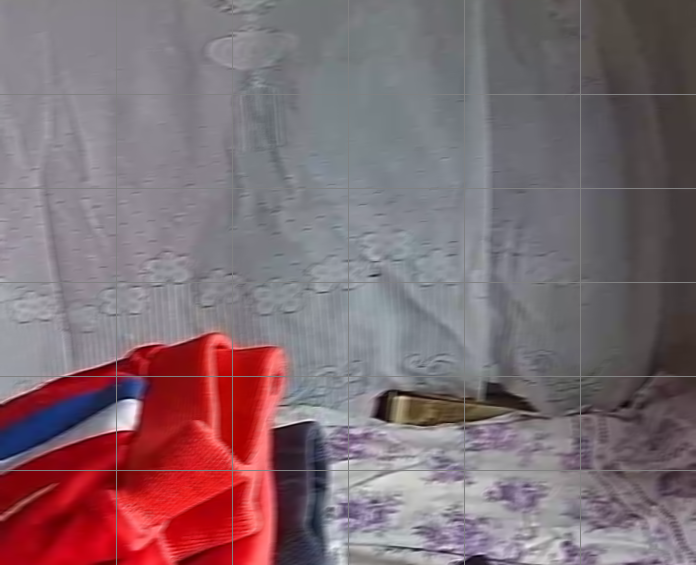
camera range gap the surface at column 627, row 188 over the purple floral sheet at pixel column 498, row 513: 17 centimeters.
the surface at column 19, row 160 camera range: 59 centimeters.
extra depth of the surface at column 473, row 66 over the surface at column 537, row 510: 13 centimeters.
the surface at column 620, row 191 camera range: 67 centimeters.
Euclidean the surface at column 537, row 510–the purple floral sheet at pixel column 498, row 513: 4 centimeters.
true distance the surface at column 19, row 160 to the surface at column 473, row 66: 53 centimeters.
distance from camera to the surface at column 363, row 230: 60 centimeters.
